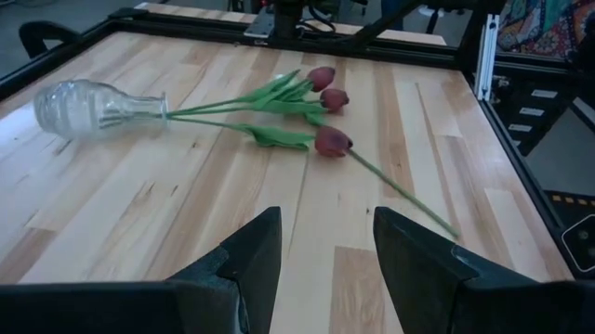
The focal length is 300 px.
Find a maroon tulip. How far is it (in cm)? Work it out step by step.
Location: (333, 143)
Opposite edges: (316, 135), (347, 150)
Apparent span = √((347 − 316)² + (150 − 135)²) = 34 px
Real span ≈ 4.4 cm
Distance = focal length × real span ÷ apparent span = 300 × 4.4 ÷ 34 = 38.8 cm
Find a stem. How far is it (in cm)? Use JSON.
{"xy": [354, 154], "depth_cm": 39.8}
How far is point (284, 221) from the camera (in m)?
0.315
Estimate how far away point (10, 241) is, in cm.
27.7
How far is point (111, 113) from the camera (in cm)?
37.7
